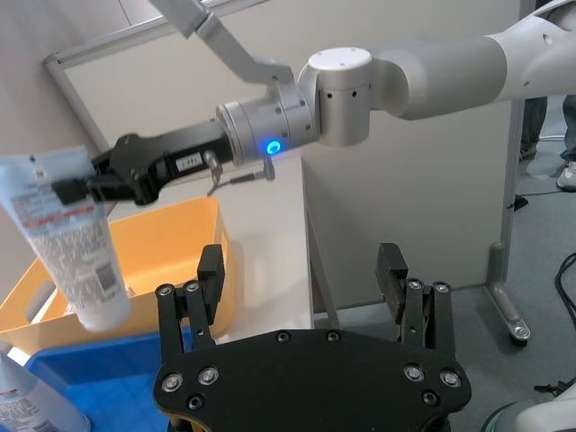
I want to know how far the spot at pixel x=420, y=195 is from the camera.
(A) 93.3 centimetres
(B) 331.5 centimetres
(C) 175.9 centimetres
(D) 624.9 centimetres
(A)

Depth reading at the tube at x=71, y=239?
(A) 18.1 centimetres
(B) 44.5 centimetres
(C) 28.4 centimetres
(C)

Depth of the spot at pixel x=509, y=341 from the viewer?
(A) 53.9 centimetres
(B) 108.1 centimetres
(B)

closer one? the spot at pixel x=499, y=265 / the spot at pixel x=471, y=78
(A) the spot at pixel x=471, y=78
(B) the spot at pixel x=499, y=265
(A)

